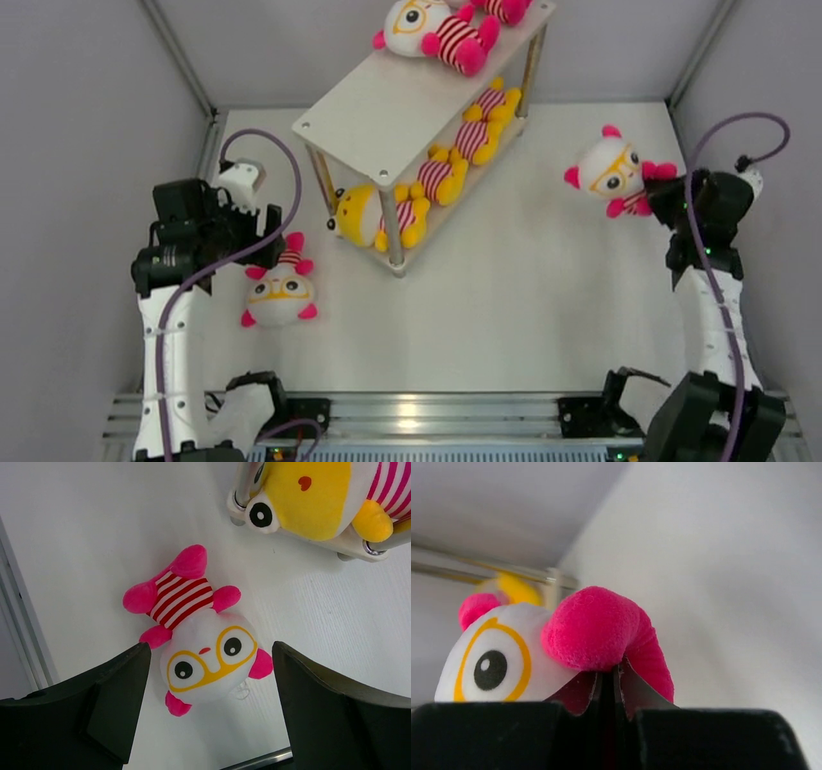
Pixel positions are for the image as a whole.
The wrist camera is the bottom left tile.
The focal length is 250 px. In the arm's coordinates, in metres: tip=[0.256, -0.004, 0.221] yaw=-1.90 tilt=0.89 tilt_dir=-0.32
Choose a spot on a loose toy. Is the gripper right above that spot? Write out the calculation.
Loose toy: at (202, 654)
Where the gripper would land: (213, 636)
Offset right in the image: about -0.012 m
Offset up in the image: about -0.020 m
Image right, in the arm's axes = (cos(yaw), sin(yaw)) = (cos(-1.90), sin(-1.90)) = (-0.323, -0.946)
Image up, in the arm's axes = (-sin(yaw), cos(yaw)) = (0.946, -0.323)
Move = offset right * image right + offset up * image up = -0.012 * (-0.323, -0.946) + (-0.020) * (0.946, -0.323) = (-0.015, 0.018) m
Target = tip + move = (0.256, -0.004) + (-0.015, 0.018) = (0.241, 0.014) m
Distance to move = sqrt((-0.015)^2 + 0.018^2) = 0.023 m
Lined up (within 0.02 m)? 0.023 >= 0.02, so no
